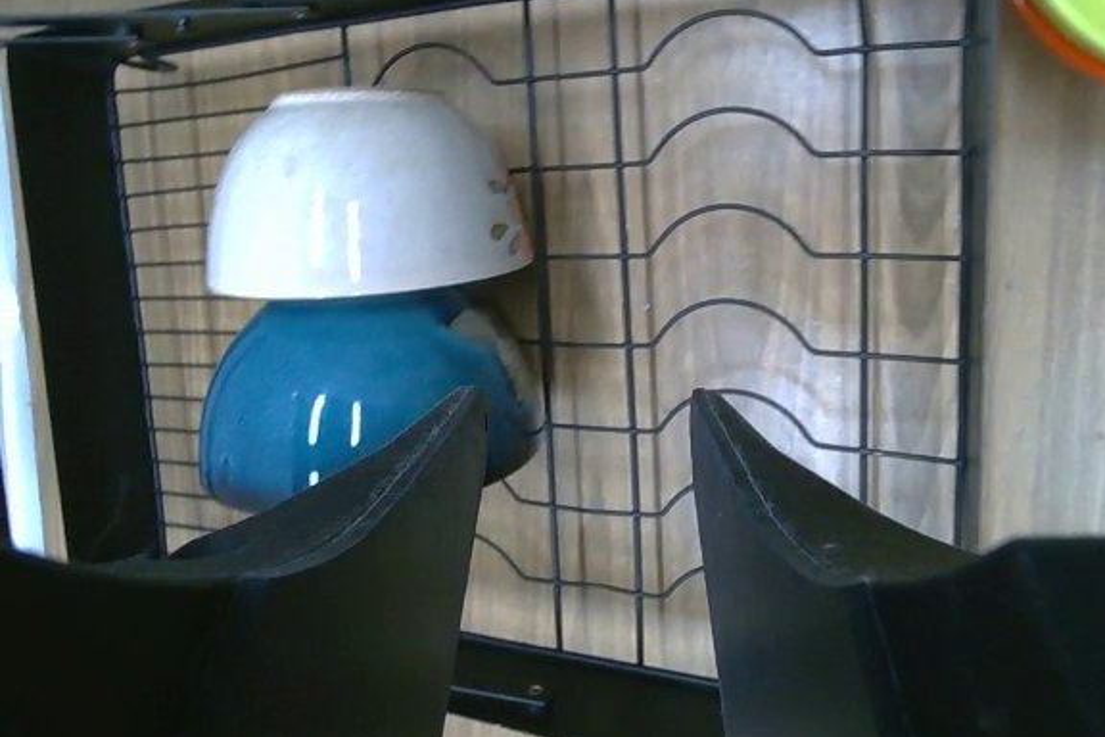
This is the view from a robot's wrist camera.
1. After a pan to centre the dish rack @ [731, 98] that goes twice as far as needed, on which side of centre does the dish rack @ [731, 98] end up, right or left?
left
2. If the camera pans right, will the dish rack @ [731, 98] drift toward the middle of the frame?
yes
